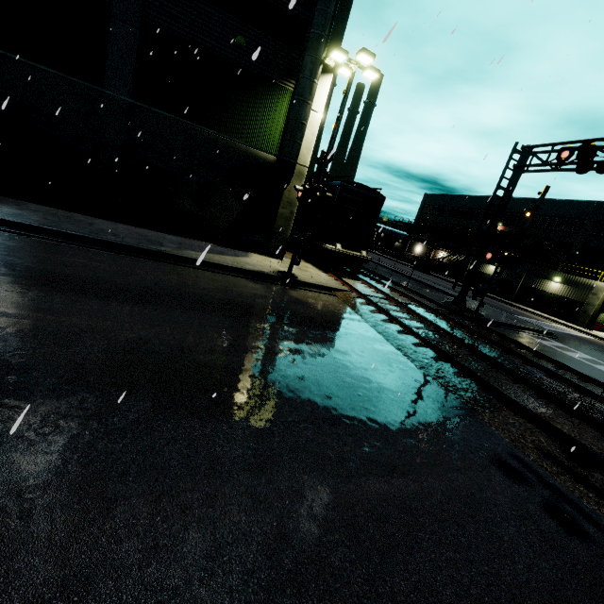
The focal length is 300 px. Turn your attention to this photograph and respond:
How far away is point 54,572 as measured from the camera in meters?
2.13

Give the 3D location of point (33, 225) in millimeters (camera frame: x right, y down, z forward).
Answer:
(-8203, -2350, 9227)

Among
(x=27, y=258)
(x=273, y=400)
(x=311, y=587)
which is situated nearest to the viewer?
(x=311, y=587)

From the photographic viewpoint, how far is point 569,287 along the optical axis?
3316 centimetres

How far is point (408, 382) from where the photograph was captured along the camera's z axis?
6840mm

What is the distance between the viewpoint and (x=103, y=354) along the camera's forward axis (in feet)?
15.2

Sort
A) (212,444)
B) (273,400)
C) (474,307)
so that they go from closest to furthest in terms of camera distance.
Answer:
(212,444) → (273,400) → (474,307)

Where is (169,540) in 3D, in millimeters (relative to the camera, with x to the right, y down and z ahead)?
(-1105, 1987, 2518)

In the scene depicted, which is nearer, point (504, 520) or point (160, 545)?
point (160, 545)

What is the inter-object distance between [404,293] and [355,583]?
15345mm

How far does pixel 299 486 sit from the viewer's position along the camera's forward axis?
338 centimetres

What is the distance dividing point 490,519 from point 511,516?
0.40 m

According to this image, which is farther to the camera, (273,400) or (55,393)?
(273,400)

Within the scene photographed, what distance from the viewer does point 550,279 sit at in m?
34.9

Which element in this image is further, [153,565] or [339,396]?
[339,396]

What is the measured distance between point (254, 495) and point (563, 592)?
3314 millimetres

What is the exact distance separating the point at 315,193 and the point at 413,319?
21.0ft

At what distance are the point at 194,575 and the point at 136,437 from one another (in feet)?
5.19

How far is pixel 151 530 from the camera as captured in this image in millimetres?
2547

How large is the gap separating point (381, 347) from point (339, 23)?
14.9m

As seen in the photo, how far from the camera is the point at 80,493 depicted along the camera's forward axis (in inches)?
105

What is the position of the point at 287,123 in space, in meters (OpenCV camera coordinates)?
(-0.65, -7.99, 13.50)

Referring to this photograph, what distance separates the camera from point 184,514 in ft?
9.00
